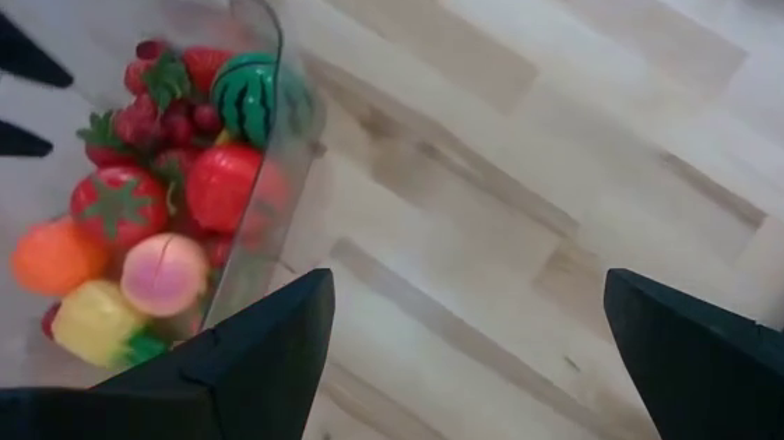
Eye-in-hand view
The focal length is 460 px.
The way the red fruit seen at [204, 59] must go, vertically in the frame, to land at the small red toy strawberry seen at [108, 151] is down.
On the horizontal axis of the image, the red fruit seen at [204, 59] is positioned relative to the gripper on the left.
Looking at the small red toy strawberry seen at [108, 151], you'd find the gripper off to the right in this shot.
